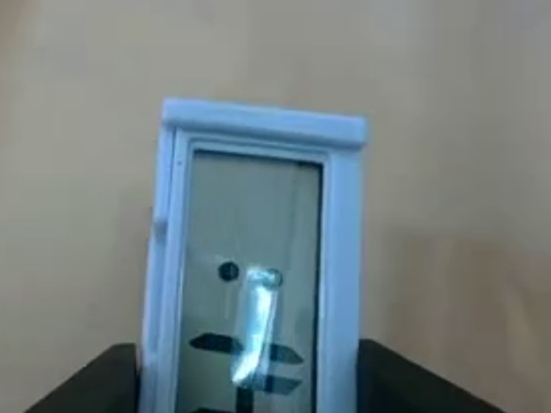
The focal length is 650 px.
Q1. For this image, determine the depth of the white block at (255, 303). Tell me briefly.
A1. The estimated depth of the white block at (255, 303) from the camera is 10.2 cm.

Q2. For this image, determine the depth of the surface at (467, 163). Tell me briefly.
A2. The estimated depth of the surface at (467, 163) from the camera is 16.0 cm.

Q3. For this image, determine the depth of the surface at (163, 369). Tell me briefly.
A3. The estimated depth of the surface at (163, 369) from the camera is 9.5 cm.

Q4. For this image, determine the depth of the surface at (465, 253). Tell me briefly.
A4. The estimated depth of the surface at (465, 253) from the camera is 15.3 cm.

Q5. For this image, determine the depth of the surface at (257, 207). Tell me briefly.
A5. The estimated depth of the surface at (257, 207) from the camera is 10.5 cm.

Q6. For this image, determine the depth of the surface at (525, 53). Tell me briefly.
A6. The estimated depth of the surface at (525, 53) from the camera is 17.4 cm.

